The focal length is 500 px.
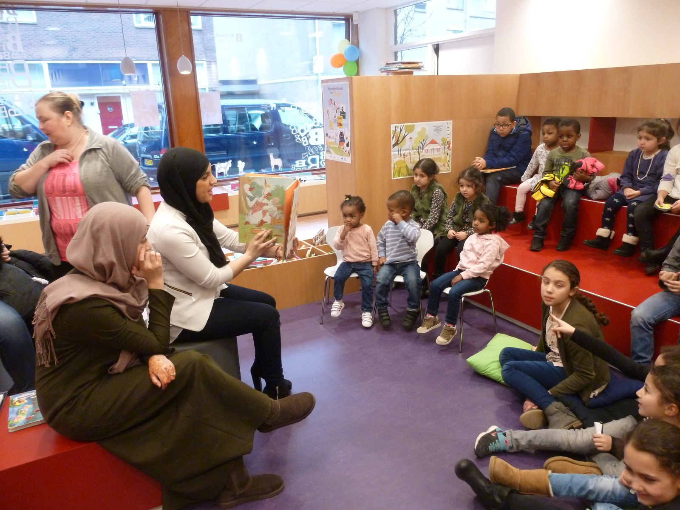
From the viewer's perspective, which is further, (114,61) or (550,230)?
(114,61)

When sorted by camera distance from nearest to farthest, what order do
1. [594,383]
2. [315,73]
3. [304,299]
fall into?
[594,383] → [304,299] → [315,73]

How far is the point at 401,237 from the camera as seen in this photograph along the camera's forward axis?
398 cm

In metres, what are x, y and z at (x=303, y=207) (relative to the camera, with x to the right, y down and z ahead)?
(-0.54, -0.69, 7.34)

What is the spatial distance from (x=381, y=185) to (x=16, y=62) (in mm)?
4762

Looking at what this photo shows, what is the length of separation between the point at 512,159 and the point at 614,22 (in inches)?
62.4

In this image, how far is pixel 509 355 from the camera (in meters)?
3.00

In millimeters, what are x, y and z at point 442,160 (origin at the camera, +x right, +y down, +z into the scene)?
(972, -895, 4742)

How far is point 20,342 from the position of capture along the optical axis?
272cm

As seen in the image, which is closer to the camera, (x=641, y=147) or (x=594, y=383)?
(x=594, y=383)

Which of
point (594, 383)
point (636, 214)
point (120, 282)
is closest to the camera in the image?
point (120, 282)

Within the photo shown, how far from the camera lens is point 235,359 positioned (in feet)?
8.50

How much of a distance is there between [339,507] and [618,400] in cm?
148

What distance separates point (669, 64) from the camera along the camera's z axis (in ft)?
12.8

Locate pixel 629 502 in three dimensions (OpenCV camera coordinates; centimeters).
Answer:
(113, 96, 195)

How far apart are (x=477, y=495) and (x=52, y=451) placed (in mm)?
1747

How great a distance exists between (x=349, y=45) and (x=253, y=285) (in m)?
5.13

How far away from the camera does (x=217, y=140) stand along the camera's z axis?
7352 millimetres

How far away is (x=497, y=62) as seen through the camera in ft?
19.7

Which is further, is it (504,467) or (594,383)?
(594,383)

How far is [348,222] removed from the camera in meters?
3.91

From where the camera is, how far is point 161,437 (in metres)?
2.00

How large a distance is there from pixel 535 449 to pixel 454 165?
303 cm
